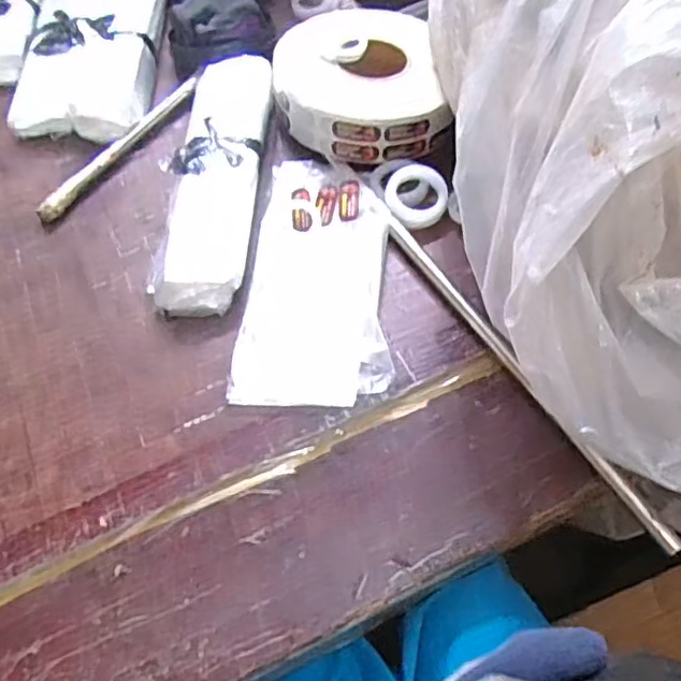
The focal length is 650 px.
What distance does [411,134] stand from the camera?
25.05 inches

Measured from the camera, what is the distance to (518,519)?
0.46 meters

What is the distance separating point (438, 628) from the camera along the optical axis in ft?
1.50

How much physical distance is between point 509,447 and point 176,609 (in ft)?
0.87

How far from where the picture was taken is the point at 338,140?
0.64 meters

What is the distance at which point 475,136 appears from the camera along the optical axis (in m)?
0.40

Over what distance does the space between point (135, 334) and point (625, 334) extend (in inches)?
15.54

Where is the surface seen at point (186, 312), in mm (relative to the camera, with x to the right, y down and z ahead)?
(-135, -25, 567)

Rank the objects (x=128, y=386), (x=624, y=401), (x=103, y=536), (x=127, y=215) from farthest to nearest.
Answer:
(x=127, y=215) → (x=128, y=386) → (x=103, y=536) → (x=624, y=401)

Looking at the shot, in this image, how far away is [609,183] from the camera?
0.30m

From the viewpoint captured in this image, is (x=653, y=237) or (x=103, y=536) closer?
(x=653, y=237)

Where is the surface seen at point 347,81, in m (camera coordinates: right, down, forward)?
(0.007, -0.261, 0.651)

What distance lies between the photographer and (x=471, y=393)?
0.52 m

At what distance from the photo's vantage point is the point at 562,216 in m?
0.32

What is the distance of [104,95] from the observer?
0.70 metres

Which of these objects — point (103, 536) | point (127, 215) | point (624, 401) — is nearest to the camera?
point (624, 401)

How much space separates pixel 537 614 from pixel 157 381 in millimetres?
350

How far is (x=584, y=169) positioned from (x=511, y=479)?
0.25 meters

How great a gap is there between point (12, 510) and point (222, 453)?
0.16m

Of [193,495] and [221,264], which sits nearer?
[193,495]

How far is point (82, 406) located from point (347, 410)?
0.21m

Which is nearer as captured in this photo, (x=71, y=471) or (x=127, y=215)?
(x=71, y=471)

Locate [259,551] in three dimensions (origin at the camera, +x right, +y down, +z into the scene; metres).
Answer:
(-0.057, 0.149, 0.457)
